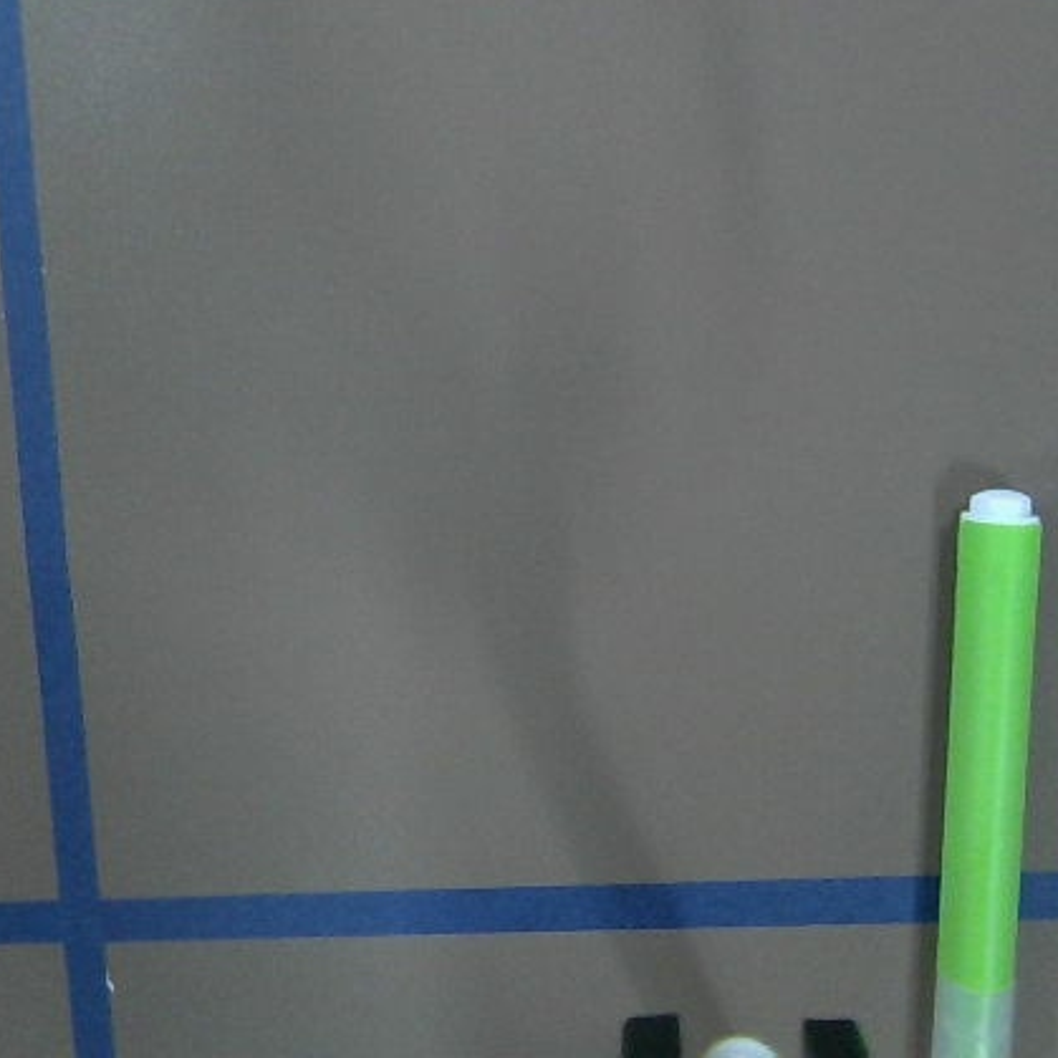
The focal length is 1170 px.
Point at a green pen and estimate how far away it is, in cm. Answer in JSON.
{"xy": [996, 589], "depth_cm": 22.9}
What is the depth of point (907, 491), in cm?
24.3
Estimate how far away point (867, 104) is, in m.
0.24
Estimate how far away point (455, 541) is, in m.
0.26
